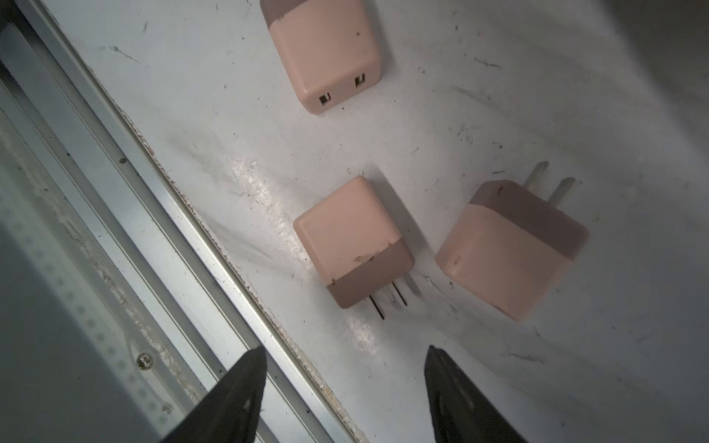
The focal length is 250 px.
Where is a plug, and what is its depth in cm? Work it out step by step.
Pixel: (321, 31)
Edges: (281, 60), (371, 27)
Span in pixels = sqrt((371 - 281)**2 + (60 - 27)**2) = 96 px
Physical span ~ 4.0 cm
Depth = focal length * physical span / span in pixels = 250 * 4.0 / 96 = 10.4 cm
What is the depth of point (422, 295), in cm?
13.4
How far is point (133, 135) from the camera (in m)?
0.14
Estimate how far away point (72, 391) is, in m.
0.17
